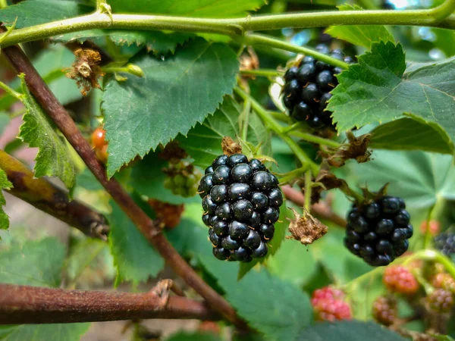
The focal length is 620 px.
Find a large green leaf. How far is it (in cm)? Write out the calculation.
Pixel: (166, 98)
Edges: (108, 140), (231, 51)
Span in the image = √((231 - 108)² + (140 - 51)²) = 152 px
True span ≈ 3.7 cm
Distance = focal length × true span / span in the image = 620 × 3.7 / 152 = 15.1 cm
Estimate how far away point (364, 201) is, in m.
0.16
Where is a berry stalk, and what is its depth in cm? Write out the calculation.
Pixel: (278, 130)
Edges: (236, 86), (318, 172)
Span in the image = √((318 - 236)² + (172 - 86)²) = 119 px
True span ≈ 3.2 cm
Distance = focal length × true span / span in the image = 620 × 3.2 / 119 = 16.7 cm
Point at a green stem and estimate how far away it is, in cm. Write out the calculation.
Pixel: (288, 48)
Edges: (233, 37), (347, 66)
Span in the image = √((347 - 233)² + (66 - 37)²) = 118 px
True span ≈ 3.0 cm
Distance = focal length × true span / span in the image = 620 × 3.0 / 118 = 15.8 cm
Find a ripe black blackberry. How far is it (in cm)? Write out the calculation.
Pixel: (240, 207)
Edges: (236, 154), (244, 261)
Span in the image = √((244 - 236)² + (261 - 154)²) = 107 px
True span ≈ 2.3 cm
Distance = focal length × true span / span in the image = 620 × 2.3 / 107 = 13.3 cm
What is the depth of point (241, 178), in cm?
13.4
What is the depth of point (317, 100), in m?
0.16
